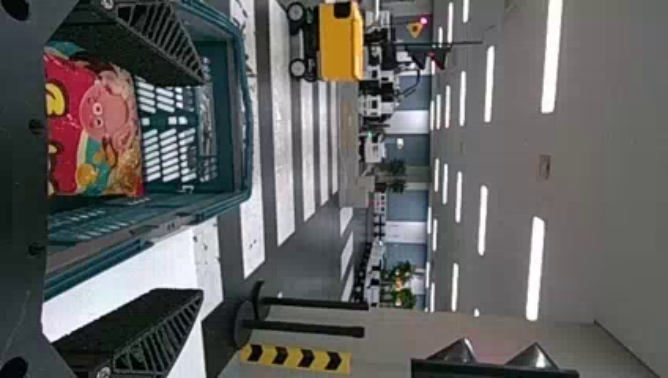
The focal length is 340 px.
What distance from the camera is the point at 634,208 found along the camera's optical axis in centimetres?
233.2

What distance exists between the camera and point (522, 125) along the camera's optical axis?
172.47 inches

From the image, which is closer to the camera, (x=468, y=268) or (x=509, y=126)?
(x=509, y=126)

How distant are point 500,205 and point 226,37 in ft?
18.18

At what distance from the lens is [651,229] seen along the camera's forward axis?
218.0 centimetres

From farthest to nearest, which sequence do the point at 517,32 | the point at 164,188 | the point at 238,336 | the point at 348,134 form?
1. the point at 348,134
2. the point at 517,32
3. the point at 238,336
4. the point at 164,188

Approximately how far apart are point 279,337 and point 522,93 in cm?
413.7

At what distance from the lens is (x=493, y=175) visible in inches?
218.69

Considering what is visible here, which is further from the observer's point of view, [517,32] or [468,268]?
[468,268]

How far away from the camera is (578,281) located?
2973mm

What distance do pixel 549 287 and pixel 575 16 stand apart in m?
2.65

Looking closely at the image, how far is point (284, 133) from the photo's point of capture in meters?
3.34

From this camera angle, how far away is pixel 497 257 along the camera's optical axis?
5.26 meters

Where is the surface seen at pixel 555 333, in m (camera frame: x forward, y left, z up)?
(2.584, -1.688, -1.115)

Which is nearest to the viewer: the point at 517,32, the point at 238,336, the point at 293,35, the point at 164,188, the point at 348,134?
the point at 164,188

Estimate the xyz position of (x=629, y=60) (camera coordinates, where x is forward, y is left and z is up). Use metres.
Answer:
(2.418, -2.106, 0.907)

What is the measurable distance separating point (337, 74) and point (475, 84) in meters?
4.60

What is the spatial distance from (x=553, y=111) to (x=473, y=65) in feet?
13.26

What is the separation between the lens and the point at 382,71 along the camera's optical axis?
9340mm

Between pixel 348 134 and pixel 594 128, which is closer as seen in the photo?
pixel 594 128

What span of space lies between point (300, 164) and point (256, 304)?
5.608 ft

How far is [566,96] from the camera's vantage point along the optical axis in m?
3.26

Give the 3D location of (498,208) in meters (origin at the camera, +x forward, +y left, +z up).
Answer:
(5.273, -2.546, -0.330)
